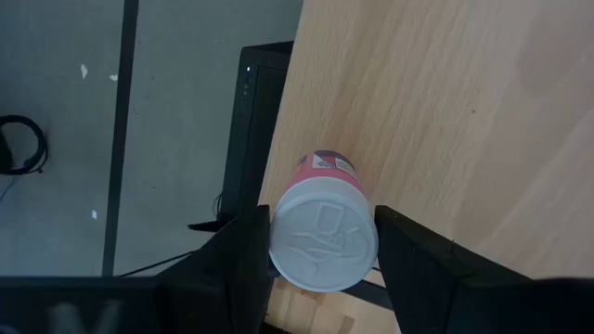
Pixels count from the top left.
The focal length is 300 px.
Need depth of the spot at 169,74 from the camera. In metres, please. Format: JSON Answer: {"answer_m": 1.22}
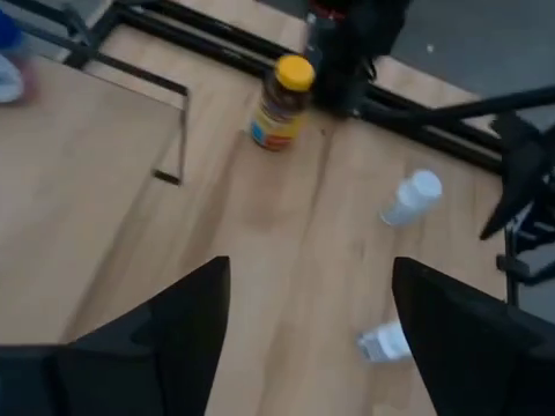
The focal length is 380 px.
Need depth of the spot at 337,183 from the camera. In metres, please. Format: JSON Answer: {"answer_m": 0.58}
